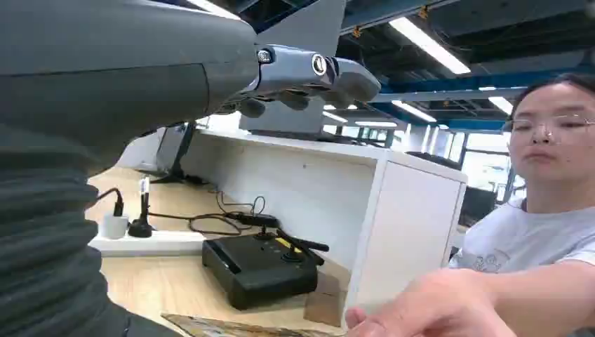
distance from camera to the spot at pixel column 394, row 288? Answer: 17.3 in or so.
